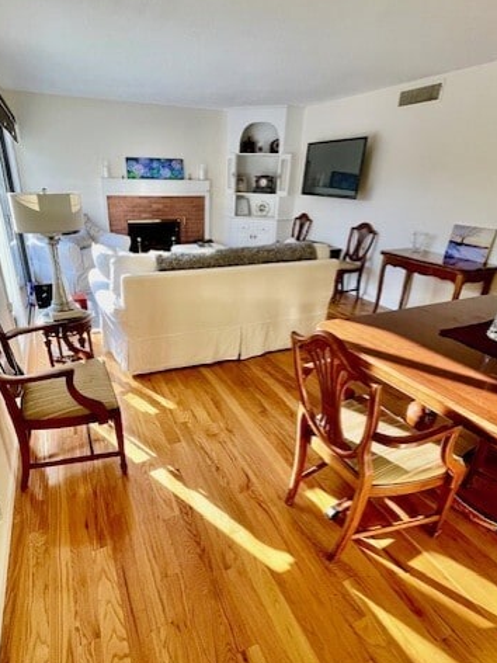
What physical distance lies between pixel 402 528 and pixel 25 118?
618cm

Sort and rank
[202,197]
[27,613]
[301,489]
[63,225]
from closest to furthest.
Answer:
[27,613] → [301,489] → [63,225] → [202,197]

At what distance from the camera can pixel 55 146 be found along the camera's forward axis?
513 cm

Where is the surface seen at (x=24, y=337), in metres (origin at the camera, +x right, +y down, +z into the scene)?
(-1.90, 0.06, 2.94)

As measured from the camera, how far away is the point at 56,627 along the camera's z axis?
116cm

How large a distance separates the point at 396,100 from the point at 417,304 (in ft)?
7.31

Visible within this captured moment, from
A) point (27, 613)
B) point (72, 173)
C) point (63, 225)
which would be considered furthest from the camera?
point (72, 173)

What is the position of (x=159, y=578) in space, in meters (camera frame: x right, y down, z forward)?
(-0.35, 0.95, 1.36)

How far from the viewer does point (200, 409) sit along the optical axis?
2.40 metres

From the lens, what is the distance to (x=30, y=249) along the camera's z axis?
4.10 meters

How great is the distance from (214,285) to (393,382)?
1604mm

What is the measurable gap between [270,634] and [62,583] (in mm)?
784

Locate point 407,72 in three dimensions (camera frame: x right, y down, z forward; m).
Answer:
(1.49, -2.46, 3.74)

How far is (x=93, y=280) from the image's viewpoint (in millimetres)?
3051

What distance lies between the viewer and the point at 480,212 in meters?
3.65

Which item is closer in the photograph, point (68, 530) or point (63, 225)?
point (68, 530)

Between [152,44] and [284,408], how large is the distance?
3.02 m

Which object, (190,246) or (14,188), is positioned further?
(190,246)

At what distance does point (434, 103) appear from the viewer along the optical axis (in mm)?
3875

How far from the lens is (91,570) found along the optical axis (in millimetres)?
1352

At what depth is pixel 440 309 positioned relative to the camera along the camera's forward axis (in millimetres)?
2114

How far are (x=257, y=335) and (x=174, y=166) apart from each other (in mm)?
4201
